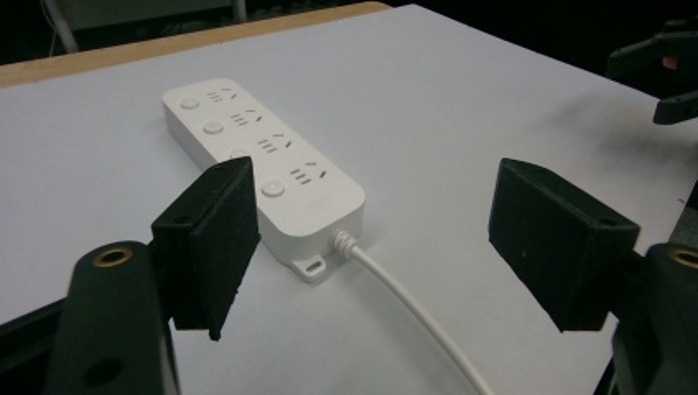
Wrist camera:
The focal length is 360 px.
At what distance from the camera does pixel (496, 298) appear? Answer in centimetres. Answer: Approximately 23 centimetres
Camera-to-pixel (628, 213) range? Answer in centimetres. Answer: Approximately 30 centimetres
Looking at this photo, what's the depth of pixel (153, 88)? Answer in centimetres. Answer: Approximately 37 centimetres
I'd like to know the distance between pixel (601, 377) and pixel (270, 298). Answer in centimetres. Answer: Approximately 20 centimetres
